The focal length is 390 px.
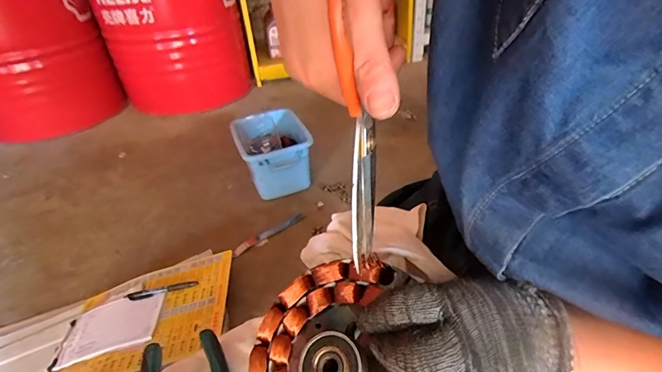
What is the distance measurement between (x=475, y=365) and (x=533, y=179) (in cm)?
9.9

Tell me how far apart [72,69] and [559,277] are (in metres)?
1.660

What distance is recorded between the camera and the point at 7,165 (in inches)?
51.50

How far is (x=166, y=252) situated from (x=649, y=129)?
37.41 inches

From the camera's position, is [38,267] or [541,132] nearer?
[541,132]

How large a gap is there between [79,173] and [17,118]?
1.114ft

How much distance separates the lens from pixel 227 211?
3.453 feet

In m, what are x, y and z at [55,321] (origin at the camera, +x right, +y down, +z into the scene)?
(-0.550, 0.270, 0.778)

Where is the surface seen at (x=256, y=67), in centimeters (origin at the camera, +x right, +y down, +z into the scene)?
(-32.9, -52.4, 171.8)

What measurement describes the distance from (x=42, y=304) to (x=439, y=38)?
3.158ft

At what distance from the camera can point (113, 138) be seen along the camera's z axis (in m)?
1.390

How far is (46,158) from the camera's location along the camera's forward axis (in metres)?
1.350

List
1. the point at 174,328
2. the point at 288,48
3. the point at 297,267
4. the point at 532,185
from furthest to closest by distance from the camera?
1. the point at 297,267
2. the point at 174,328
3. the point at 288,48
4. the point at 532,185

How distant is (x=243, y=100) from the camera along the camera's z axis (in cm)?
163.1

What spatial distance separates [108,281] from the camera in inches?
34.66

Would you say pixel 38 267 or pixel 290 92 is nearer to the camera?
pixel 38 267

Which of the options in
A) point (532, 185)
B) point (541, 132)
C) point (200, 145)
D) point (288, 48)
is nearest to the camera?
point (541, 132)

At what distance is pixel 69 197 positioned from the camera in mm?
1142

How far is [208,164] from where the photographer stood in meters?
1.280

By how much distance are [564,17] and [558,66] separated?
18 millimetres

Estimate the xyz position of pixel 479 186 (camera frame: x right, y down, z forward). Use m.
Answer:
(0.085, 0.000, 0.221)

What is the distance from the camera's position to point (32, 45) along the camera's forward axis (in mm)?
1309

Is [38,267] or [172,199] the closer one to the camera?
[38,267]
